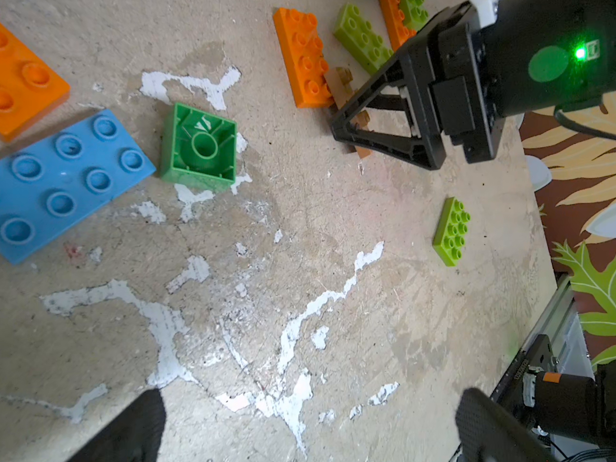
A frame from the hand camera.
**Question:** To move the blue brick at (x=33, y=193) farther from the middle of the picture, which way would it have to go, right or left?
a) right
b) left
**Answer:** b

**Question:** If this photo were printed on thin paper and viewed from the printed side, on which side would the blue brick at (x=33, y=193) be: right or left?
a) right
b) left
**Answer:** b

